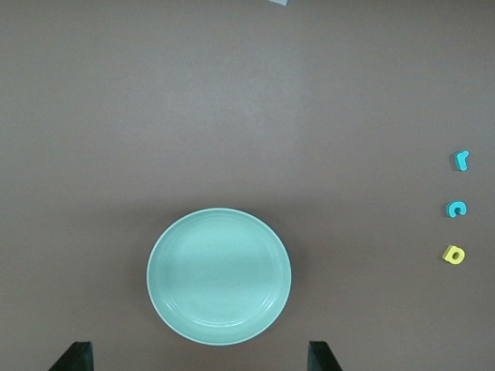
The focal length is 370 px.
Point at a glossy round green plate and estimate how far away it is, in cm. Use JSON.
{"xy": [218, 272], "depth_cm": 51.6}
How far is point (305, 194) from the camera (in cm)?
50.3
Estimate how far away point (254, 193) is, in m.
0.502
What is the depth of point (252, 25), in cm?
46.5
